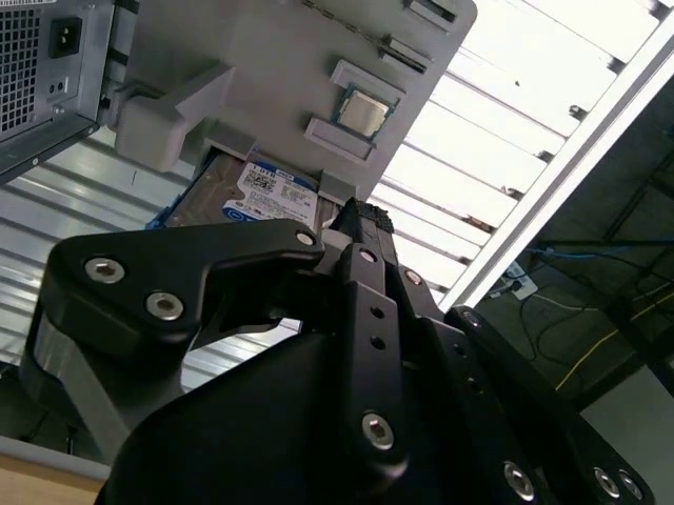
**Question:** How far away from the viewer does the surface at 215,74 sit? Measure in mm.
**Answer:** Relative to the camera, the surface at 215,74 sits at a depth of 289 mm.

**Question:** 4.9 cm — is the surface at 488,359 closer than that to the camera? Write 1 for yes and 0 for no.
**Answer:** 0

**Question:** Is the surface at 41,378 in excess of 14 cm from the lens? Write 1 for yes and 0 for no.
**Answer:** 0

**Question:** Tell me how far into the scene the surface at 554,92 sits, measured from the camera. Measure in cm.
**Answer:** The surface at 554,92 lies at roughly 32.6 cm from the camera.

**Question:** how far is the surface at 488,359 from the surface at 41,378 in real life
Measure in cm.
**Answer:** The distance from the surface at 41,378 to the surface at 488,359 is 9.8 cm.

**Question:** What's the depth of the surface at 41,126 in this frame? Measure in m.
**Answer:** The surface at 41,126 sits 0.293 m from the camera.

